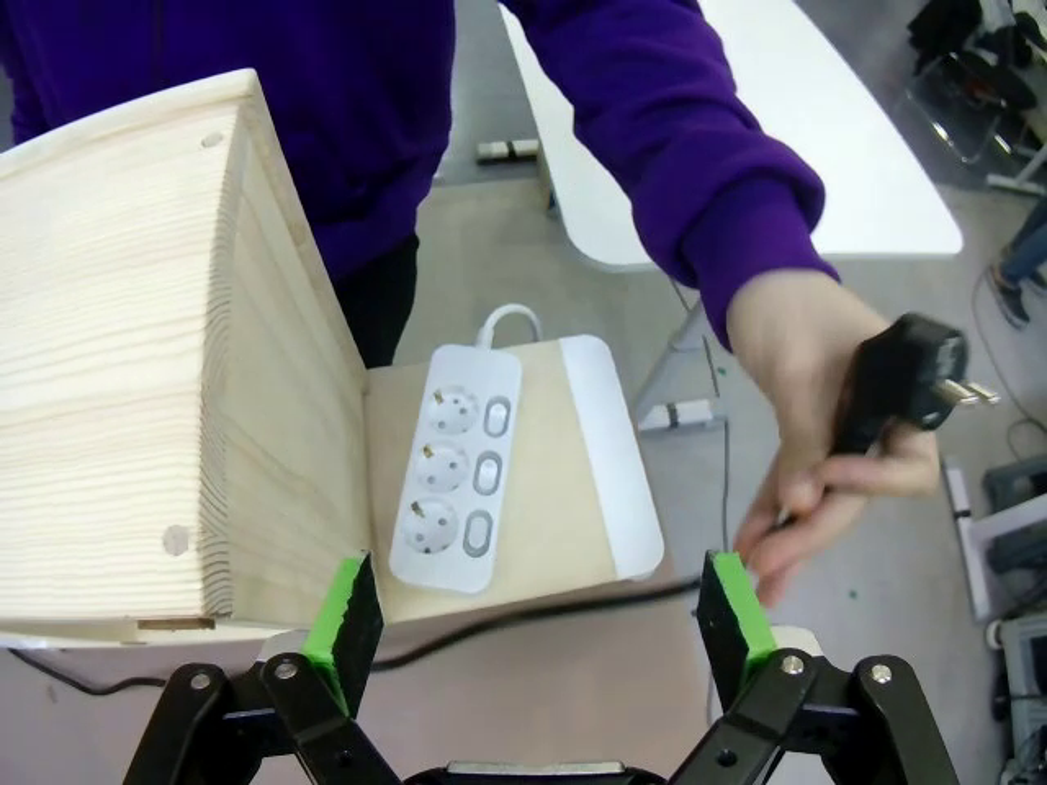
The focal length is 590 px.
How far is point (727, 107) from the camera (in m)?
0.270
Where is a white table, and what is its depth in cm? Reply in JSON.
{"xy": [838, 151], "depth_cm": 69.8}
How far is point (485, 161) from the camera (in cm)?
174.8
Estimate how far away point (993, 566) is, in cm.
134.4
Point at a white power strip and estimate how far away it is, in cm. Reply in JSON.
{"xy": [458, 465], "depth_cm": 40.3}
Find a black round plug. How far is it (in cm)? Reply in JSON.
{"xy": [905, 381], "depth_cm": 19.1}
